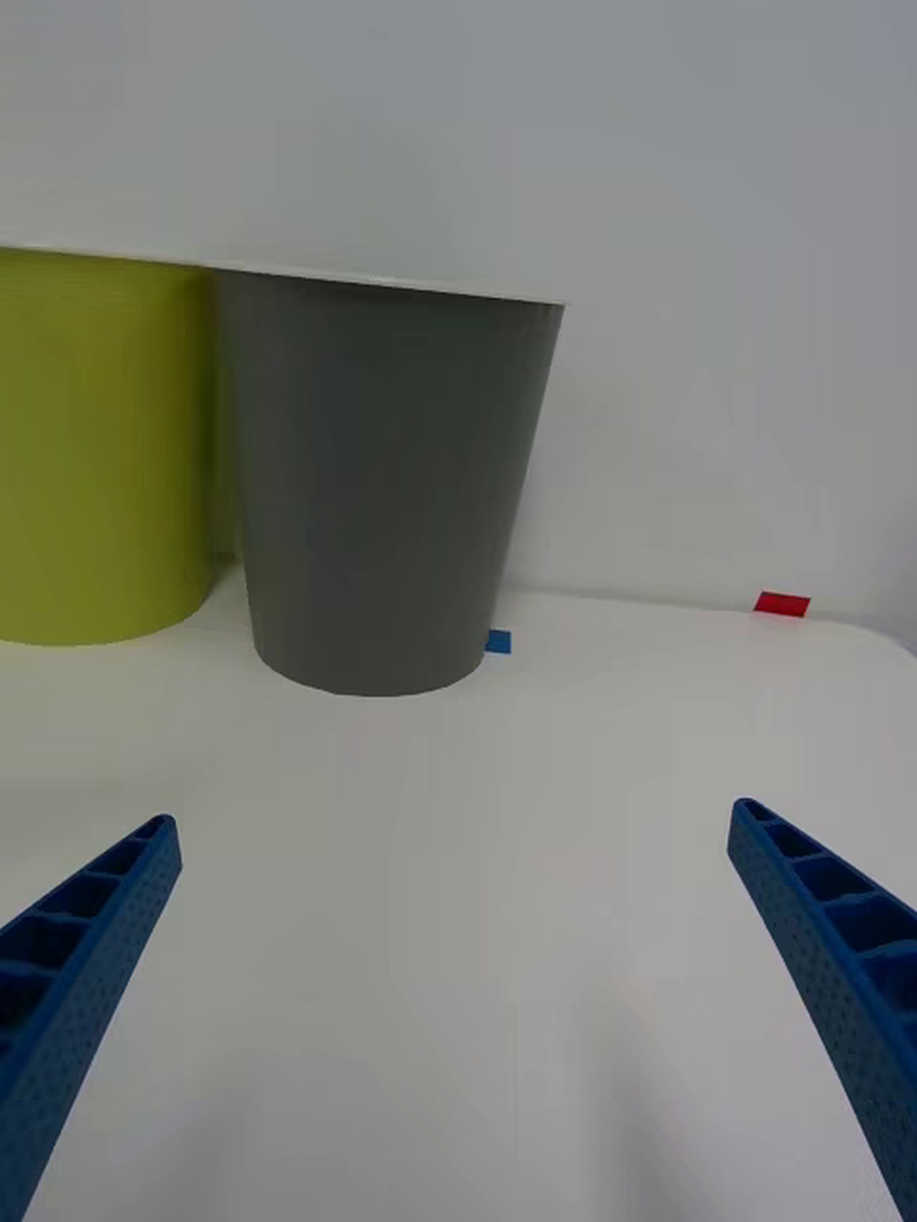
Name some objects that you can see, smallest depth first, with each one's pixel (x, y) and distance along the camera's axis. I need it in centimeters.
- dark gray bucket: [384, 436], 37.5 cm
- yellow-green bucket: [106, 365], 40.4 cm
- blue tape piece: [499, 642], 53.9 cm
- red tape piece: [768, 602], 64.9 cm

